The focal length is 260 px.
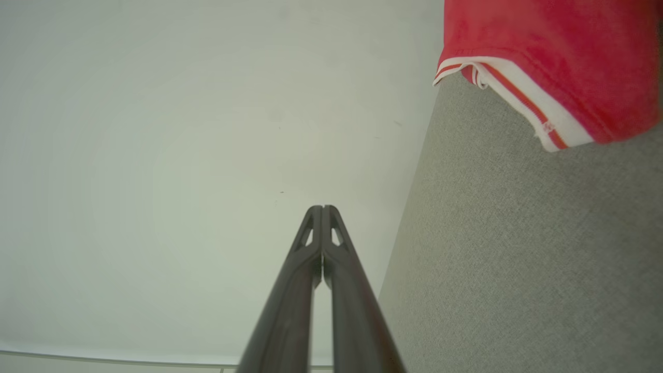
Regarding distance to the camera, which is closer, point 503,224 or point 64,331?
point 503,224

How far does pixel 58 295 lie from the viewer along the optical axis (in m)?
0.767

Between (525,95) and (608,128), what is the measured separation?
0.035 m

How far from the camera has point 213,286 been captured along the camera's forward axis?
0.759 metres

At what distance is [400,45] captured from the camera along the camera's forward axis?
42.6 cm

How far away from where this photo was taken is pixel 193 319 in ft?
2.786

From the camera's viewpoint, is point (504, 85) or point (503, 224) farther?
point (503, 224)

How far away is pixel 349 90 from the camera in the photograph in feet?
1.537

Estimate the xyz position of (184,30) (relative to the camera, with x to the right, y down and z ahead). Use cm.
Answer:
(-24.2, -26.0, 41.3)

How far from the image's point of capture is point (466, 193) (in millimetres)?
237

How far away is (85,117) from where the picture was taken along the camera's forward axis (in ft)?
1.583

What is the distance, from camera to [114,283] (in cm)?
74.5

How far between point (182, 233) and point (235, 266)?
0.554ft

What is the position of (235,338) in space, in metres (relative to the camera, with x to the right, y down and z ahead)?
(-0.342, 0.546, 0.916)

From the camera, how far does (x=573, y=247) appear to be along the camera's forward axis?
131mm

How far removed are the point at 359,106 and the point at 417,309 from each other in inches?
13.85

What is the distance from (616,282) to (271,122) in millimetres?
492

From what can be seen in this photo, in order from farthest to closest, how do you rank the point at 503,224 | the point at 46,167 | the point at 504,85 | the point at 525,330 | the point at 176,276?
the point at 176,276 > the point at 46,167 > the point at 503,224 > the point at 525,330 > the point at 504,85

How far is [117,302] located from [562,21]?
1.132 meters

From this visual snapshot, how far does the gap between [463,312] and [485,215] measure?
9.1 centimetres

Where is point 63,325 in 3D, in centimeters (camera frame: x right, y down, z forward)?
(-91.2, 47.2, 82.3)

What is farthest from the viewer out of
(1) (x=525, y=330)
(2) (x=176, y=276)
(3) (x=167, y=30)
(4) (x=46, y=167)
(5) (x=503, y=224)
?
(2) (x=176, y=276)

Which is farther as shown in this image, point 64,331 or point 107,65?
point 64,331
